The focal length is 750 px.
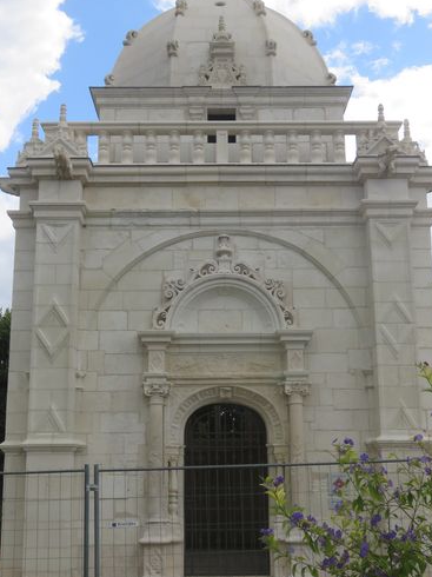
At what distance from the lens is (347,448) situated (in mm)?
5235

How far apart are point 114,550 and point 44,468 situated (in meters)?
1.67

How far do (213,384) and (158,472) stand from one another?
1661mm

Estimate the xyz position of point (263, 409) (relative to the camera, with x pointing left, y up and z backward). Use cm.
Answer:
(-77, -196, -1221)

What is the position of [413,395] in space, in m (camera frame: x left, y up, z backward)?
(-3.12, -1.68, -11.86)

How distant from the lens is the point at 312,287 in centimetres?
1272

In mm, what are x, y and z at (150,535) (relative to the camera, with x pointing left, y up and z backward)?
(1006, -3759, -11406)

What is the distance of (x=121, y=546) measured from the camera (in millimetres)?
11541

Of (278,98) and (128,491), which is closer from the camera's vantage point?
(128,491)

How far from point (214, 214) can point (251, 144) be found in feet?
5.18

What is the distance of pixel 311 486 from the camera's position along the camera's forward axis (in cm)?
1181

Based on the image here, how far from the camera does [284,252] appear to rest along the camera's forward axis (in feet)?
42.3

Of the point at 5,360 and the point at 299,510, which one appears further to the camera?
the point at 5,360

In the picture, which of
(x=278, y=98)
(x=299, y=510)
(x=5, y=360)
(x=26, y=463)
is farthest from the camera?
(x=5, y=360)

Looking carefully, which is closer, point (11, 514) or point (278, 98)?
point (11, 514)

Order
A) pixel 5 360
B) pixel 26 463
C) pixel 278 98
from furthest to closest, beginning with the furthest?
pixel 5 360 > pixel 278 98 > pixel 26 463

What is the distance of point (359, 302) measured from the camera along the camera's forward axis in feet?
41.4

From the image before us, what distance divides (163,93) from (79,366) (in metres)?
7.52

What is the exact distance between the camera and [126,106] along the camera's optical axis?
675 inches

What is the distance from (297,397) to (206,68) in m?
8.85

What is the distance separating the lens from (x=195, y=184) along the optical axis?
42.7 feet

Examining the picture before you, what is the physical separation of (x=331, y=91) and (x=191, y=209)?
6111 millimetres

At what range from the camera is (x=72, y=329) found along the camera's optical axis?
1201cm
